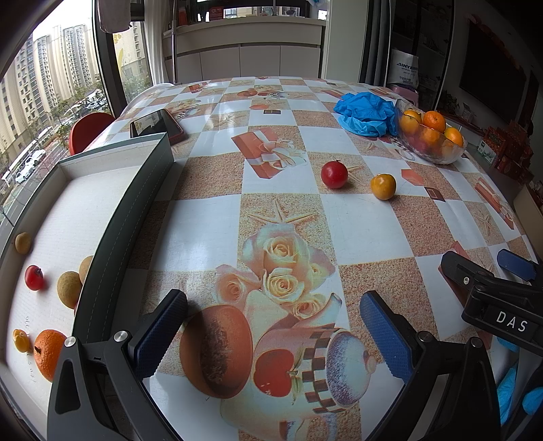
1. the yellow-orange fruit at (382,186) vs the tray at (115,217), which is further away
yellow-orange fruit
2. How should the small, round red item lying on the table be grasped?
Gently, from opposite sides
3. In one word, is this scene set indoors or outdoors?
Indoors
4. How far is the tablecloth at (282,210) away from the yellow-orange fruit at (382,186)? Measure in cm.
8.6
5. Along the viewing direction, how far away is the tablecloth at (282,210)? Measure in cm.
15.4
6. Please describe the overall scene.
A black gripper is positioned above a table with a checked, floral-patterned covering, on which small round red and yellow-orange items rest. A white container with dark sides holds several more round items on the left, while a clear bowl of orange fruit and a crumpled blue item are at the far right. Tall buildings are visible through a window in the background.
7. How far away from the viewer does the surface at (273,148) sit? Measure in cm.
20.9
